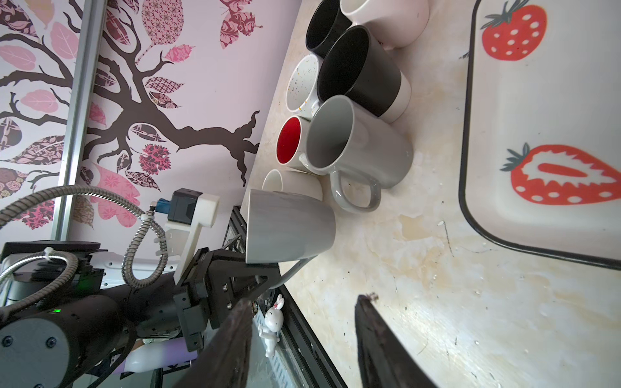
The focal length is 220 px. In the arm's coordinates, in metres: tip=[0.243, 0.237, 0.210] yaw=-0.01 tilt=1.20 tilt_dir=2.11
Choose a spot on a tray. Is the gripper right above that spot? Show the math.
Tray: at (497, 110)
Spot straight below the gripper: (469, 300)
Offset right in the image ~ 0.073 m
Offset up in the image ~ 0.155 m
Image right, in the arm's axes = (cos(yaw), sin(yaw)) = (cos(-0.01), sin(-0.01)) = (1.000, -0.010)
Image up, in the arm's axes = (-sin(yaw), cos(yaw)) = (0.010, 1.000)
Move = offset right * image right + offset up * image up = 0.073 * (1.000, -0.010) + 0.155 * (0.010, 1.000) = (0.075, 0.154) m
New position = tip + move = (0.243, 0.237) + (0.075, 0.154) = (0.318, 0.391) m
Distance to move = sqrt(0.075**2 + 0.154**2) = 0.171 m
Lined up (within 0.02 m)? 0.171 >= 0.02, so no
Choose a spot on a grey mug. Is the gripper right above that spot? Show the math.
Grey mug: at (289, 226)
Spot straight below the gripper: (469, 300)
Offset right in the image ~ -0.109 m
Offset up in the image ~ 0.069 m
Image right, in the arm's axes = (cos(yaw), sin(yaw)) = (cos(-0.01), sin(-0.01)) = (1.000, -0.010)
Image up, in the arm's axes = (-sin(yaw), cos(yaw)) = (0.010, 1.000)
Move = offset right * image right + offset up * image up = -0.109 * (1.000, -0.010) + 0.069 * (0.010, 1.000) = (-0.108, 0.070) m
New position = tip + move = (0.243, 0.237) + (-0.108, 0.070) = (0.135, 0.307) m
Distance to move = sqrt((-0.108)**2 + 0.070**2) = 0.129 m
Lined up (within 0.02 m)? 0.129 >= 0.02, so no
